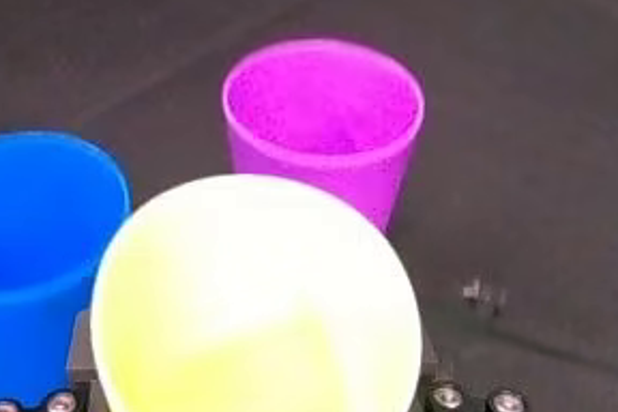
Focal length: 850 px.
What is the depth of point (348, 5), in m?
0.472
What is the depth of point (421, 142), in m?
0.376
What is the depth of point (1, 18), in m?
0.470
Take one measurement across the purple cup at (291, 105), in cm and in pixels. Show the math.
Physical size ≈ 6.5 cm
Endpoints: (226, 79), (411, 153)
Apparent size = sqrt((411 - 226)^2 + (153 - 79)^2) = 199 px
